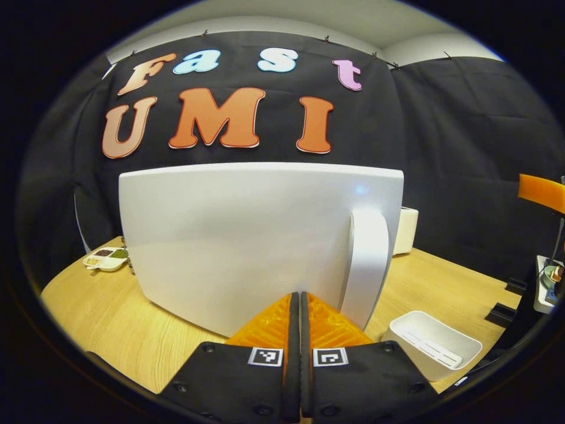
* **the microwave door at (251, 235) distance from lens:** 0.137 m
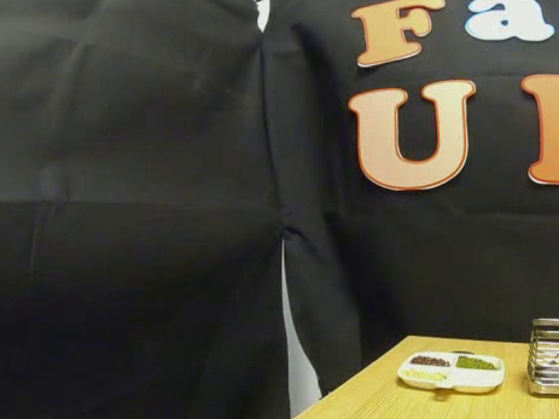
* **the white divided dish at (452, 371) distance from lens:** 0.478 m
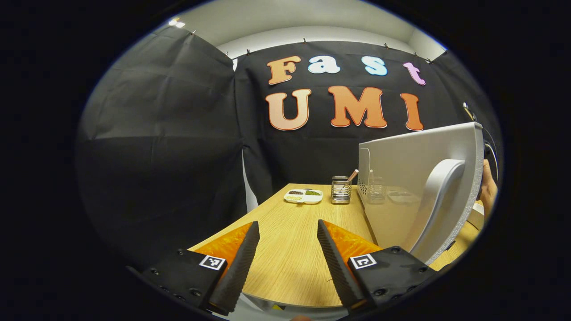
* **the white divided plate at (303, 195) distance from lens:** 0.585 m
